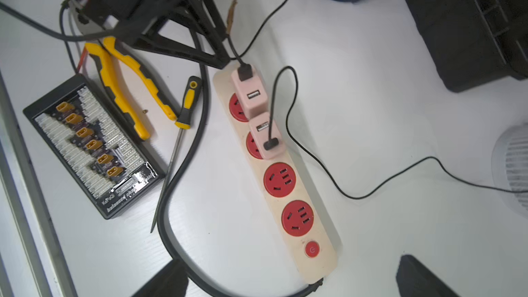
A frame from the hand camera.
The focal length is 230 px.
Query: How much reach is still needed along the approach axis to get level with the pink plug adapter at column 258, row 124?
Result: About 16.4 centimetres
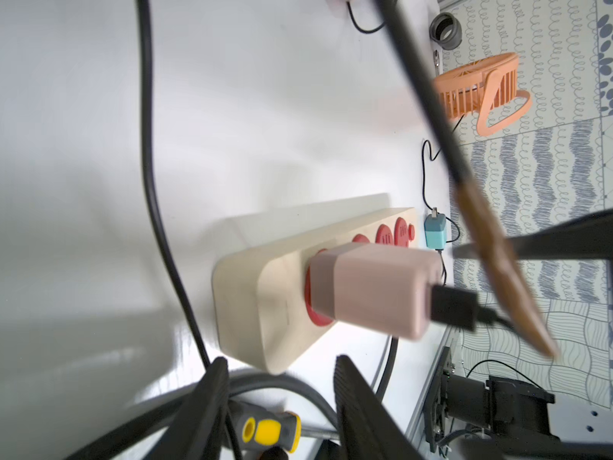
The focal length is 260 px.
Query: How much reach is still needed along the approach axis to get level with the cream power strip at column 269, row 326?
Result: About 0.9 centimetres
